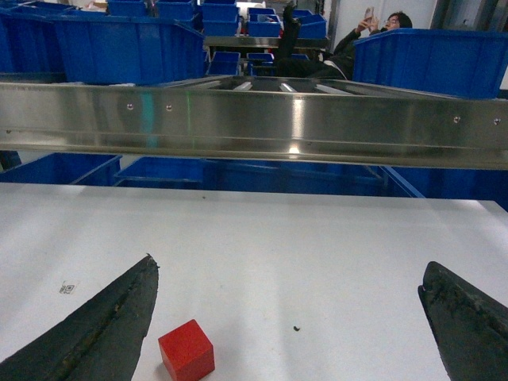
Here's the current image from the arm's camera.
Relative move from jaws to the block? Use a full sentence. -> Using the gripper's own axes, the move from the fingertips to the block is 7.2 cm to the left, 17.2 cm down and 8.6 cm forward.
